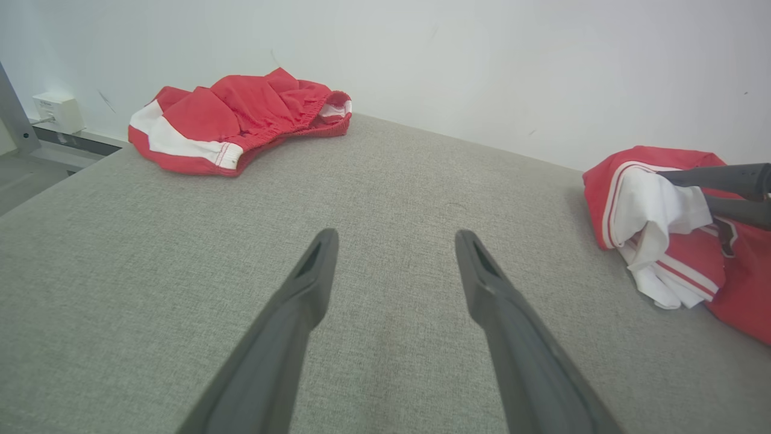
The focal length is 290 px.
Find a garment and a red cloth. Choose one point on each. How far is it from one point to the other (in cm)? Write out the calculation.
Garment: at (202, 130), depth ≈ 29.2 cm
Red cloth: at (697, 254), depth ≈ 24.8 cm
Difference in the image plane ≈ 48.1 cm
Depth difference = 29.2 - 24.8 = 4.4 cm
Total distance = √(difference in the image plane² + depth difference²) = √(48.1² + 4.4²) = 48.3 cm
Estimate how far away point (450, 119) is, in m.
0.64
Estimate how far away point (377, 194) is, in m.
0.28
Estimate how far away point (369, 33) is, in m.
0.57
